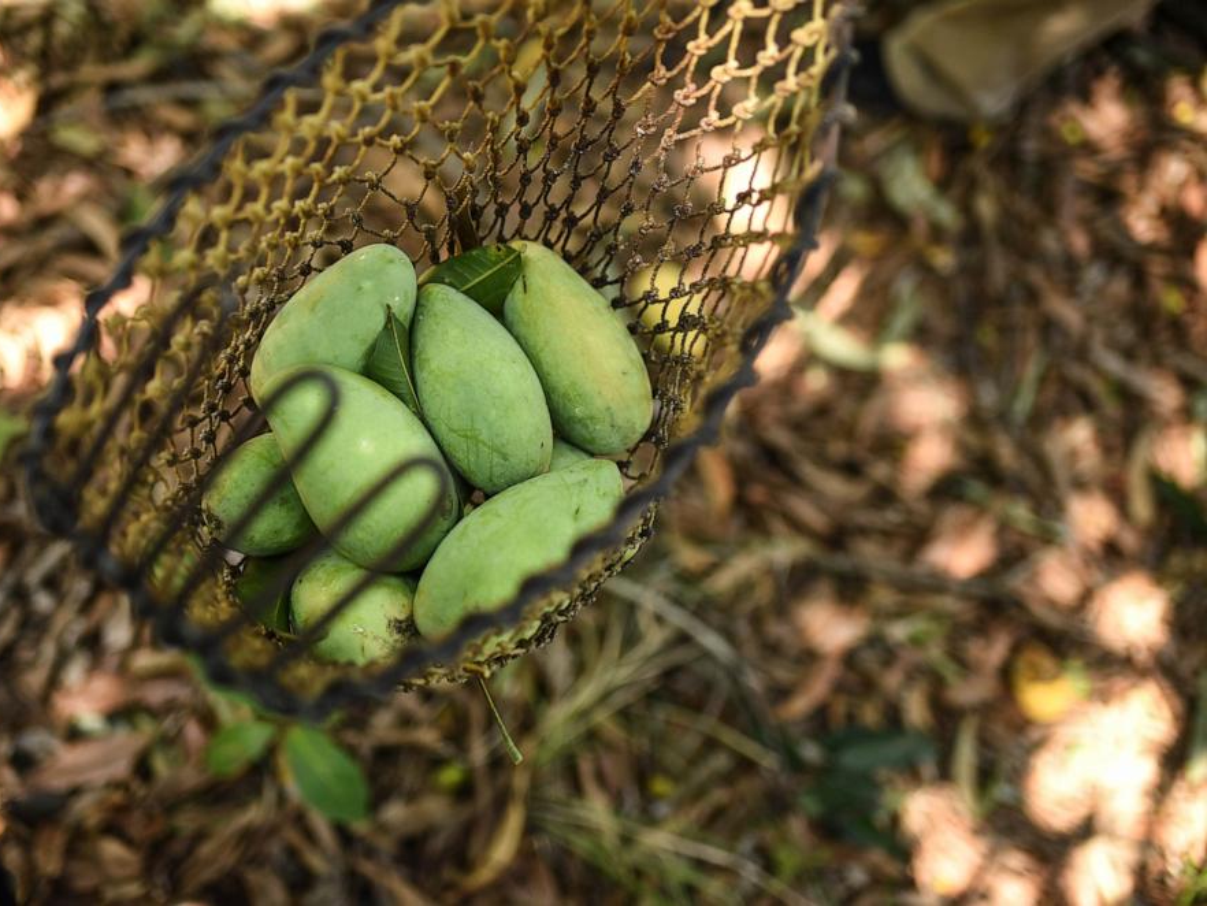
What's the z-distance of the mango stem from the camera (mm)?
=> 647
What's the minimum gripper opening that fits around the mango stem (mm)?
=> 3
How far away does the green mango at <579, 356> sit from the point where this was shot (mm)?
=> 741
